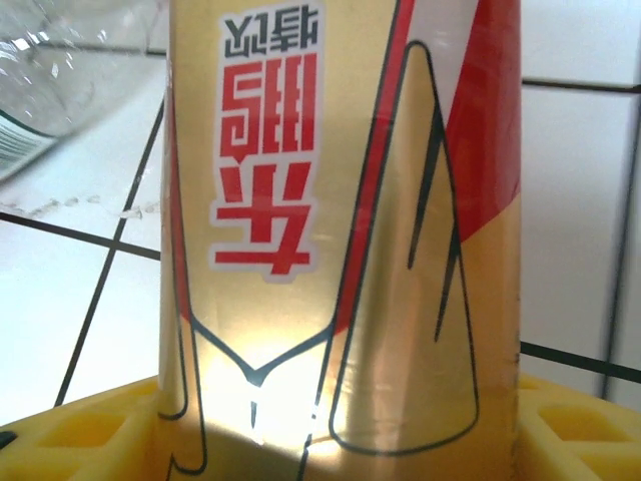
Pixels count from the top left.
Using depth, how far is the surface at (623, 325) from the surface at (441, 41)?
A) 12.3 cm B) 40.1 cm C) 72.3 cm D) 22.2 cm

A)

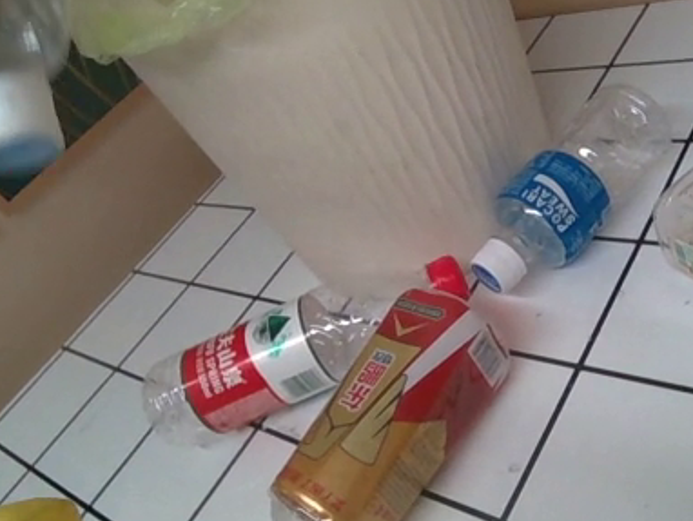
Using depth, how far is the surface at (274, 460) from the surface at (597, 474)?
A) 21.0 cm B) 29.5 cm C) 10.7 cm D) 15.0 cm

A)

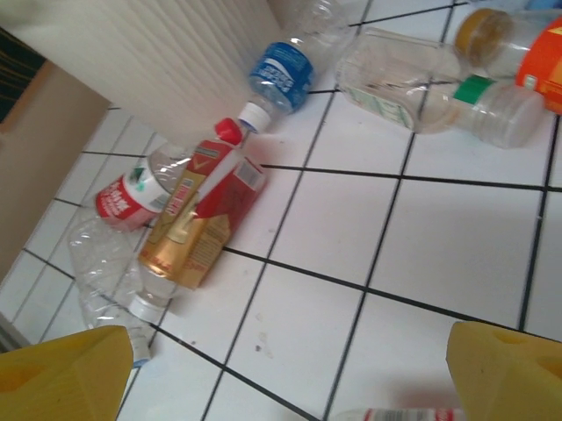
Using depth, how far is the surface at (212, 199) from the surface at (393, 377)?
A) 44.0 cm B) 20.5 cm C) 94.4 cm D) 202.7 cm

B)

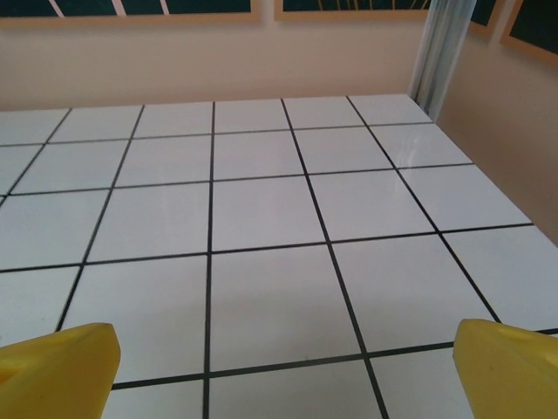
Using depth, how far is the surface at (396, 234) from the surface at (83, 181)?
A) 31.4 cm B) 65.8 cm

A)

